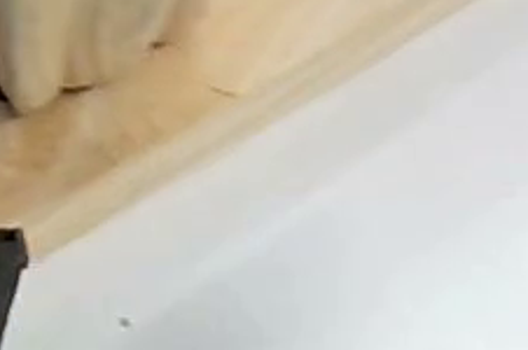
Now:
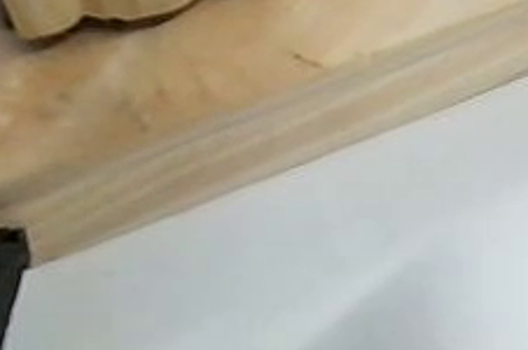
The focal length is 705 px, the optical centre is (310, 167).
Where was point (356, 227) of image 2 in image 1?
hidden
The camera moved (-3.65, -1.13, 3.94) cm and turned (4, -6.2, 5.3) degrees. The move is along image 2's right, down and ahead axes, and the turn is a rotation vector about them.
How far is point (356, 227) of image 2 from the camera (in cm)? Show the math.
Same point in image 1: hidden, so can't triangulate
Depth ≈ 12.3 cm
